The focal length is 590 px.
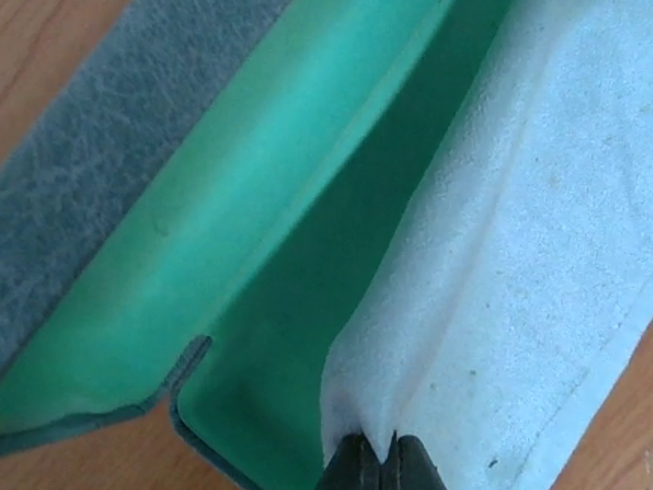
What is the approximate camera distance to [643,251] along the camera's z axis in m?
0.128

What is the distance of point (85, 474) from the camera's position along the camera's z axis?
0.481 ft

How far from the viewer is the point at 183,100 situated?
71 millimetres

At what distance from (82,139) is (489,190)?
7.0 centimetres

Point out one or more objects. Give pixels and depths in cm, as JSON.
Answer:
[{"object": "pale blue cloth", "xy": [602, 196], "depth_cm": 12.3}, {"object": "blue-grey case", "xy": [74, 196], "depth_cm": 6.9}]

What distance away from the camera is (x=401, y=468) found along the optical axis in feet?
0.259

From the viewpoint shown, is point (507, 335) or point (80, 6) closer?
point (507, 335)

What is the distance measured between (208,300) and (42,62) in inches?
3.66

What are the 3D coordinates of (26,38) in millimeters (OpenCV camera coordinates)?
(-86, -59, 176)

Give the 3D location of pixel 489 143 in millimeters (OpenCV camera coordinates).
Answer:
(30, -19, 107)

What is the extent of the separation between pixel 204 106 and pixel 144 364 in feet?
0.219

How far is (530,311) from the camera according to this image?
119mm

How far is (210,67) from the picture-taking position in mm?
72

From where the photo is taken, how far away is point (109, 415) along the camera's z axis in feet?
0.362

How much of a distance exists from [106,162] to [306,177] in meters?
0.074

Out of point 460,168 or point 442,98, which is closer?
point 460,168

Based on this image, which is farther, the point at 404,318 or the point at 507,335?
the point at 507,335

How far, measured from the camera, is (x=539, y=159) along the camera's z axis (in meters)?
0.116
